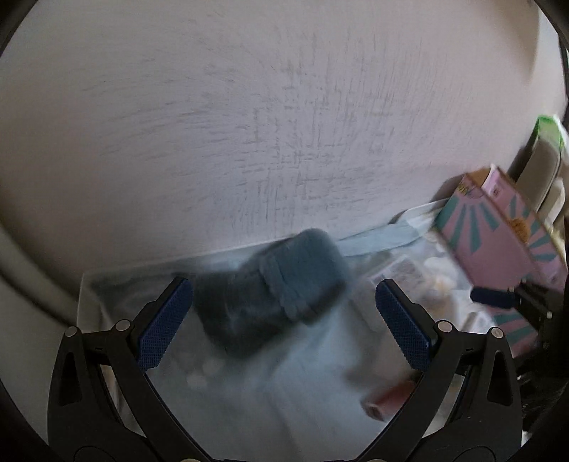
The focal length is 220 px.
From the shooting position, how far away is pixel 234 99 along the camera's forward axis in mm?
115

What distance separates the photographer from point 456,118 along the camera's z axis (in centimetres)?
16.3

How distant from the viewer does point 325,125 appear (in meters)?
0.144

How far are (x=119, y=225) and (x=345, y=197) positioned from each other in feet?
0.709

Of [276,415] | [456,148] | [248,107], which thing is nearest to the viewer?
[248,107]

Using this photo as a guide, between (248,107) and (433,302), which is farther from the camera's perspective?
(433,302)

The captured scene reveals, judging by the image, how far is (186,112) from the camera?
0.371ft

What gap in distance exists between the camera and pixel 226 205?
0.174 metres

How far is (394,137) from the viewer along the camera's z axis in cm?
16.7

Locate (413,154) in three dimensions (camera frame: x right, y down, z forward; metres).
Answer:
(0.136, -0.075, 0.189)

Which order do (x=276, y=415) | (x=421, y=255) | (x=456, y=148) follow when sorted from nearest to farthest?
1. (x=276, y=415)
2. (x=456, y=148)
3. (x=421, y=255)

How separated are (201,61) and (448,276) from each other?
0.358 m

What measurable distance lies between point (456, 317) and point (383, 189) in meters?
0.194

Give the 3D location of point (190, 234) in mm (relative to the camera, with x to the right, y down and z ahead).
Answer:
(-83, 6, 187)

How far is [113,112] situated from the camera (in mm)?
93

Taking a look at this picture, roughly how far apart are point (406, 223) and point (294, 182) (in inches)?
7.62

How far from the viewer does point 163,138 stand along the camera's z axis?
12.0 cm

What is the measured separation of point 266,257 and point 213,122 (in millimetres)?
148

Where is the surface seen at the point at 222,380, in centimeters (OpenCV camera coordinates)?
(-6.0, 15.3, 17.4)

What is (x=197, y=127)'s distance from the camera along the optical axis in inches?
4.82

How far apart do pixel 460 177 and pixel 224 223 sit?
0.340m

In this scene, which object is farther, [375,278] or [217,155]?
[375,278]

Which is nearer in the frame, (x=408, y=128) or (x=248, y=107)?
(x=248, y=107)
